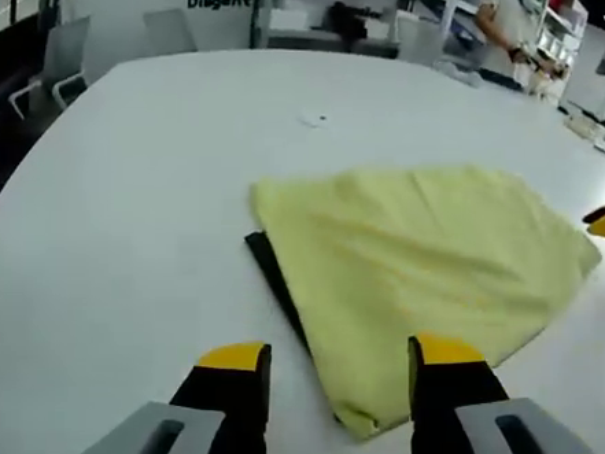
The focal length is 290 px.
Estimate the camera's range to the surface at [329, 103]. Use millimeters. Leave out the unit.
463

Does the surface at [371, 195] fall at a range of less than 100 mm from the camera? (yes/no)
No

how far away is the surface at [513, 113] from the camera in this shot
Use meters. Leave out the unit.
0.694

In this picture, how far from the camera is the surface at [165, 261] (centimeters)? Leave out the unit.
20.1

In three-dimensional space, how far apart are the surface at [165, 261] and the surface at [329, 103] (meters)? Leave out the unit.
0.382

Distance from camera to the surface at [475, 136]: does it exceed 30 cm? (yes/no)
Yes

